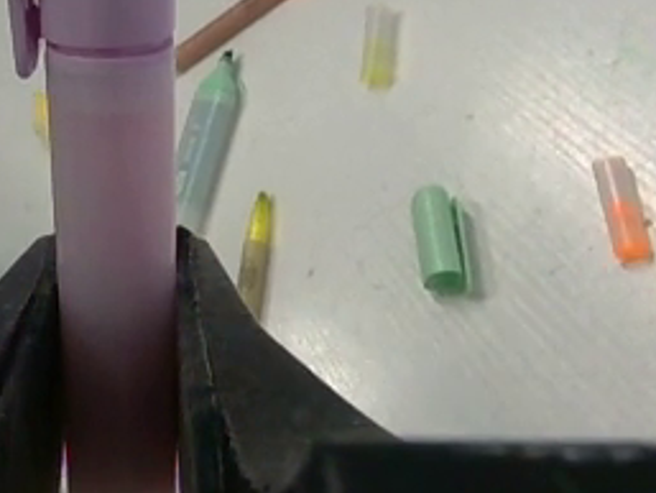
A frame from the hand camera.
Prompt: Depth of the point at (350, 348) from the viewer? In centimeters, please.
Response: 44.7 centimeters.

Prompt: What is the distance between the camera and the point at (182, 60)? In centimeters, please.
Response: 53.4 centimeters.

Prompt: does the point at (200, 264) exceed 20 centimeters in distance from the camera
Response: No.

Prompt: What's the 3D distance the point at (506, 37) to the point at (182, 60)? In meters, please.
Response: 0.175 meters.

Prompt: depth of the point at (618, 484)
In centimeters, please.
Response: 3.6 centimeters.

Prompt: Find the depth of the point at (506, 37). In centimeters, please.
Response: 45.6 centimeters.

